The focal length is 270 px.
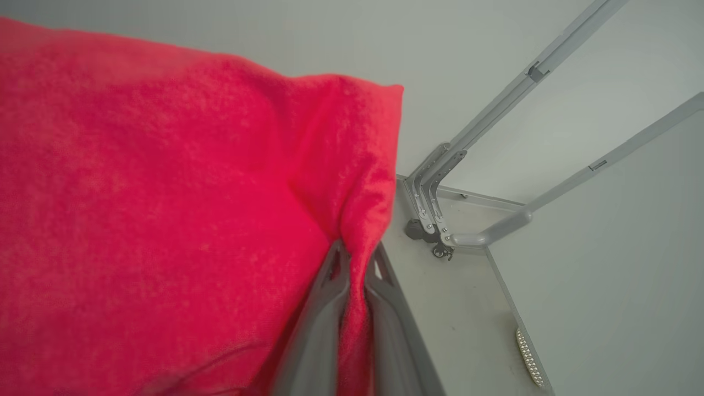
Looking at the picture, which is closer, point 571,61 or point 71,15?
point 71,15

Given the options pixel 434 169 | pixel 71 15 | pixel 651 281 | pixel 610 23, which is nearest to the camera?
pixel 71 15

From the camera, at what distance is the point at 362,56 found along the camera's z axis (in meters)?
0.521

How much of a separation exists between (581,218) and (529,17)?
447 millimetres

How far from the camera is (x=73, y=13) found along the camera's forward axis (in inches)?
14.45

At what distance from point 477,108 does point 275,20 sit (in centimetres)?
52.1

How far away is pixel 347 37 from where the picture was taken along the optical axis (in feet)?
1.592

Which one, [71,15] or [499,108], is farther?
[499,108]

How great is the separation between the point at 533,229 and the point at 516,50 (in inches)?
17.19

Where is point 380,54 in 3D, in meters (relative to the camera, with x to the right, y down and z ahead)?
(0.059, -0.322, 0.526)

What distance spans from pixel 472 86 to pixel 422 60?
163mm

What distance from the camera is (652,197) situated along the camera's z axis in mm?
503

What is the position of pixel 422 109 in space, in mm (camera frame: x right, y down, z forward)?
(174, -268, 661)

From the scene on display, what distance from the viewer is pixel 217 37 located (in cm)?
44.2

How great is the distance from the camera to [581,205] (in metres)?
0.621

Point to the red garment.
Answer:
(165, 193)

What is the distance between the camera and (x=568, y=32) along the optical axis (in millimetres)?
545

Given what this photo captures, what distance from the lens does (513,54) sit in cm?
58.2
